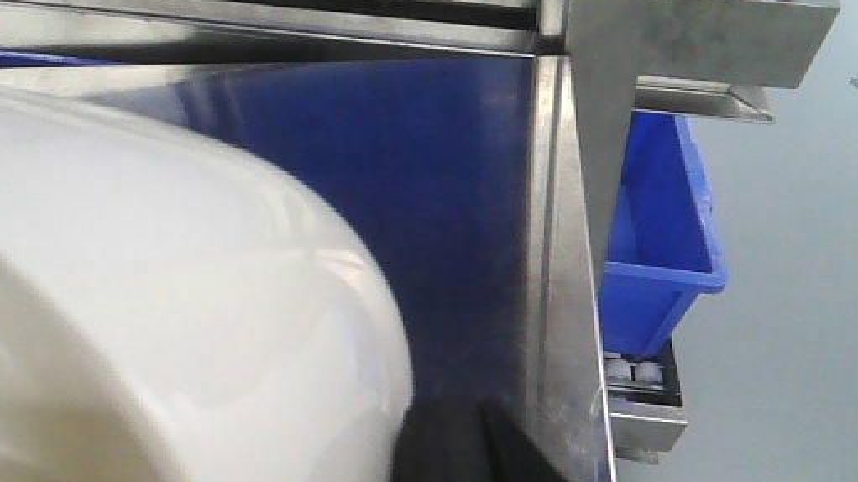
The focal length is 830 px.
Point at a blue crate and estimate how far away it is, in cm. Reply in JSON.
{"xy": [648, 235], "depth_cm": 114.2}
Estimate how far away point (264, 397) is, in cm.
8.6
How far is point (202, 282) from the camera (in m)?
0.089
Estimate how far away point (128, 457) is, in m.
0.167
